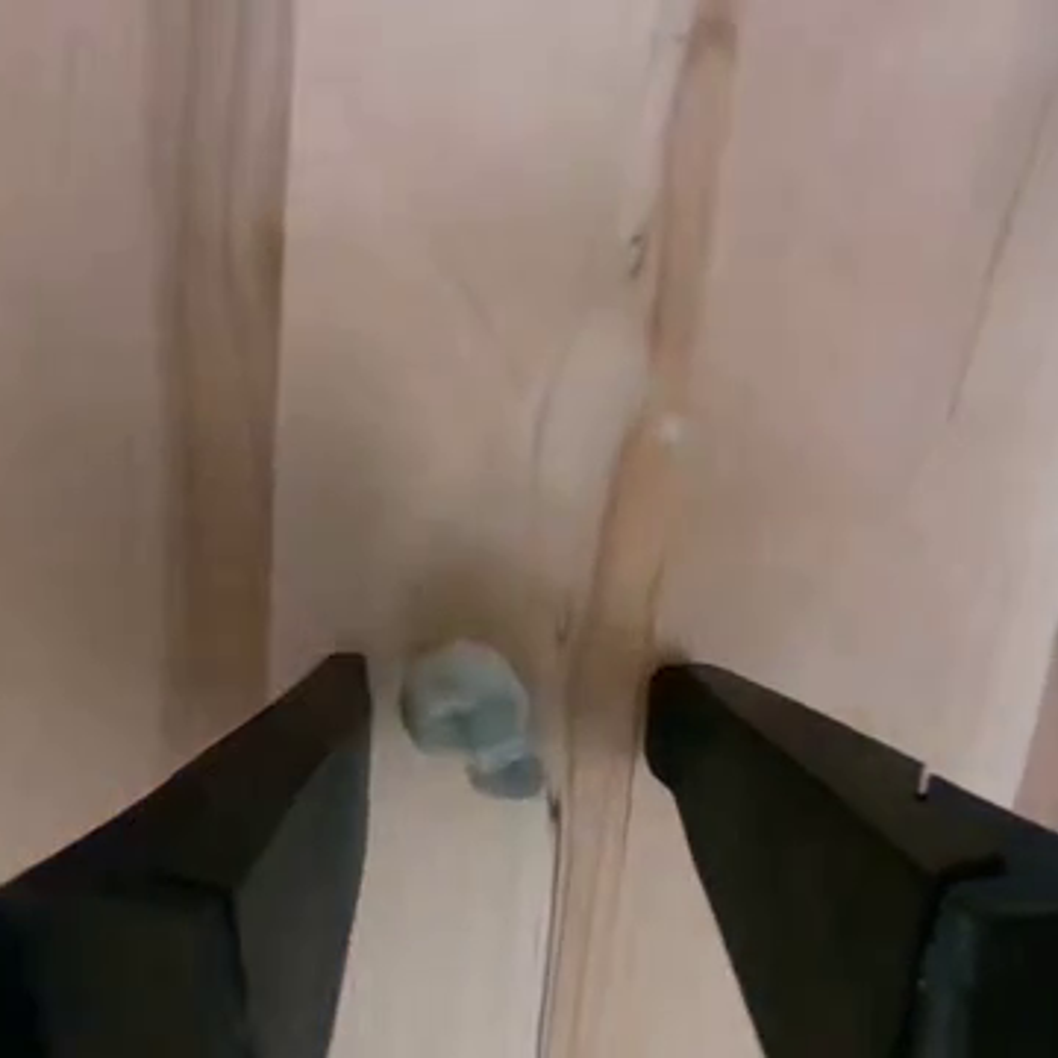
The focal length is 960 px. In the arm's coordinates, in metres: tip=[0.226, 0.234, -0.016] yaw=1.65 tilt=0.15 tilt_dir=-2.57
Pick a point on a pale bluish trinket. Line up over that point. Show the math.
Pale bluish trinket: at (471, 715)
Where the gripper would land: (540, 689)
Offset right in the picture ≈ -0.007 m
Offset up in the picture ≈ 0.002 m
Picture right, in the arm's axes = (cos(yaw), sin(yaw)) = (cos(1.65), sin(1.65)) = (-0.079, 0.997)
Picture up, in the arm's axes = (-sin(yaw), cos(yaw)) = (-0.997, -0.079)
Move = offset right * picture right + offset up * picture up = -0.007 * (-0.079, 0.997) + 0.002 * (-0.997, -0.079) = (-0.001, -0.007) m
Goal = tip + move = (0.226, 0.234) + (-0.001, -0.007) = (0.225, 0.227) m
Length of the move = sqrt((-0.001)^2 + (-0.007)^2) = 0.007 m
Lined up already (within 0.02 m)? 0.007 < 0.02, so yes
